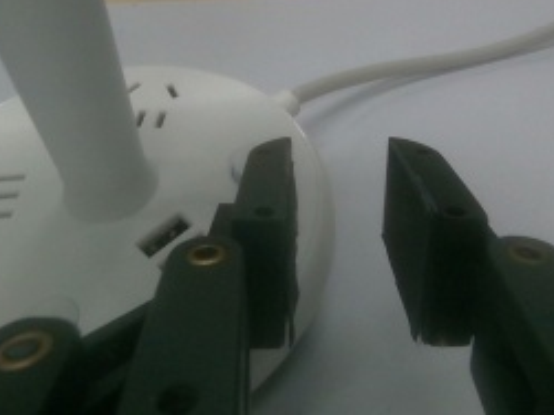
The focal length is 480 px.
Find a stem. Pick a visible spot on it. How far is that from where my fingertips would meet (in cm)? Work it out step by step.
Where the fingertips would meet: at (337, 177), depth ~ 11.2 cm
Stem: at (56, 51), depth ~ 8.8 cm
Forward = object depth - fingertip depth = 8.8 - 11.2 = -2.4 cm
Right of the fingertips ~ -5.4 cm
Down from the fingertips ~ -2.5 cm
Straight-line distance = sqrt(forward**2 + right**2 + down**2) = sqrt((-2.4)**2 + (-5.4)**2 + (-2.5)**2) = 6.4 cm
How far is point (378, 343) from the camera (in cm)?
12.7
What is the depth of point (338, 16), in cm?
24.7
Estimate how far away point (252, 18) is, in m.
0.244
